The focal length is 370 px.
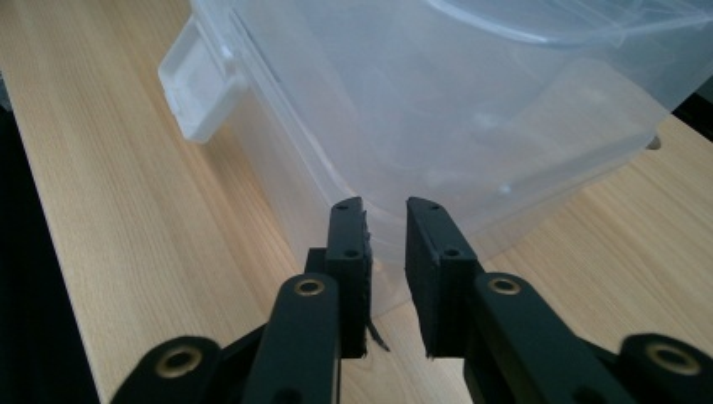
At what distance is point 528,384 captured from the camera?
0.050 m

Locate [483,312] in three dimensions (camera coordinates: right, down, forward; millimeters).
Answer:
(23, 20, 66)

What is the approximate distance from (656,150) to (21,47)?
0.599m

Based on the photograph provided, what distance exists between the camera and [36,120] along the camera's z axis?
0.829 ft

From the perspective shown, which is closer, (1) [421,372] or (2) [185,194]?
(1) [421,372]

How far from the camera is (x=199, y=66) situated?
0.221 metres

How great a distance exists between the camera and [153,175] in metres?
0.246

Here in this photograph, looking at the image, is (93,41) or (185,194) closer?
(185,194)

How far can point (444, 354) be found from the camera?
79 mm

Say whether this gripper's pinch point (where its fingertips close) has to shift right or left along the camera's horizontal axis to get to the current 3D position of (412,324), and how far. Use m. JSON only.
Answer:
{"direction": "right", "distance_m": 0.026}

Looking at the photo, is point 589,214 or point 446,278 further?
point 589,214

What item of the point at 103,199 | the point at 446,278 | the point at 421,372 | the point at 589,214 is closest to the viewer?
the point at 446,278

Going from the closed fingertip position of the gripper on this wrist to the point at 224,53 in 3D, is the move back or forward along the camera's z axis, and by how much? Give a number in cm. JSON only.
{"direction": "forward", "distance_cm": 7.1}

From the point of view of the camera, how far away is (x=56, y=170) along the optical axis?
23.4cm

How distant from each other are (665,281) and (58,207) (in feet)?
1.410

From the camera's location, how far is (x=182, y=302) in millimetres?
203

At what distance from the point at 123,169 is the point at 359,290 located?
234 mm

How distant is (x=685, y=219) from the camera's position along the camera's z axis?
1.081ft

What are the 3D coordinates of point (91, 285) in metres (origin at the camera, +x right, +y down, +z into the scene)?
(-0.145, 0.046, 0.198)

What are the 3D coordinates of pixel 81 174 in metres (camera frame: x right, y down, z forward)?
(-0.178, -0.018, 0.236)

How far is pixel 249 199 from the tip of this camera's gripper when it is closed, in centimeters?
16.1

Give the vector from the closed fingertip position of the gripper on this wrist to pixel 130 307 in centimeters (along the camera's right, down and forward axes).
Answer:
(-13.0, 5.0, 8.3)

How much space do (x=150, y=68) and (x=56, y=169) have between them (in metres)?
0.118

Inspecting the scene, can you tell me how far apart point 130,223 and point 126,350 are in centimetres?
7.7

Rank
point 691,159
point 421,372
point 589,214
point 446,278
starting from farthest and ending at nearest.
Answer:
point 691,159 > point 589,214 > point 421,372 > point 446,278

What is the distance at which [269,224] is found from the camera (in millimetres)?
241

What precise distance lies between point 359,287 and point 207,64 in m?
0.190
